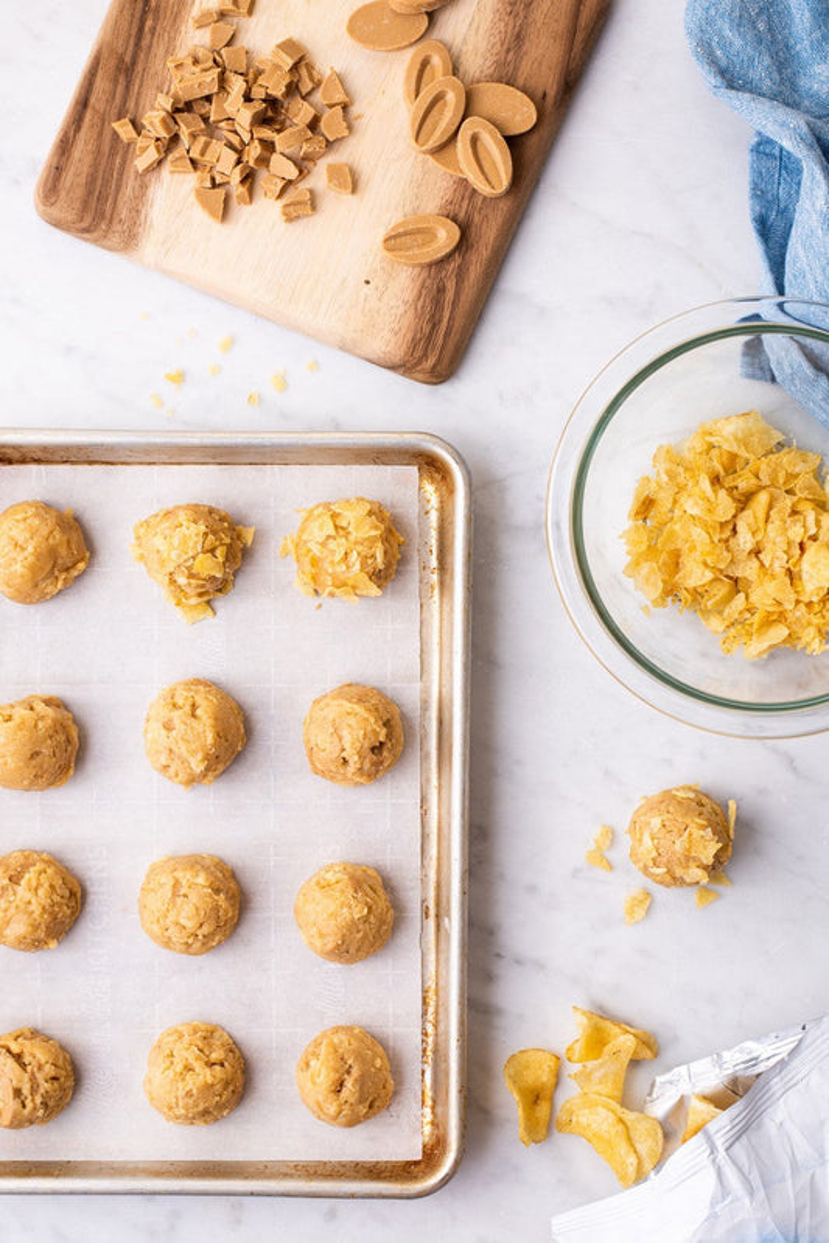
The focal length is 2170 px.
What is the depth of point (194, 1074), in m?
0.94
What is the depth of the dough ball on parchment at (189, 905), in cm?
93.6
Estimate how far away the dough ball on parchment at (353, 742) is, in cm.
93.4
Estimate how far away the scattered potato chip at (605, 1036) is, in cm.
96.0
